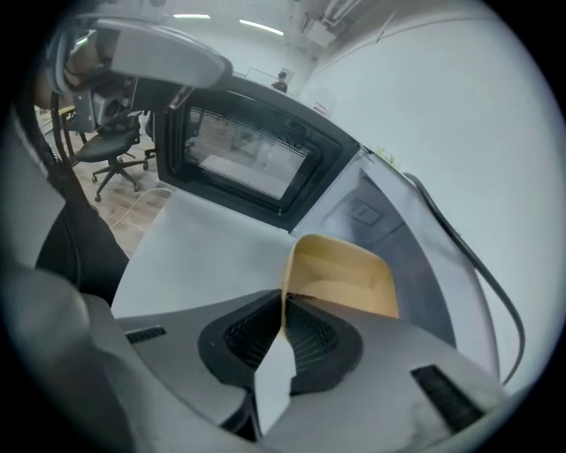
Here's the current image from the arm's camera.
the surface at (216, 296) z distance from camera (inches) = 7.1
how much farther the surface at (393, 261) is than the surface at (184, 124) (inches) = 6.1
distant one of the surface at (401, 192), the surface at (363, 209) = surface at (363, 209)
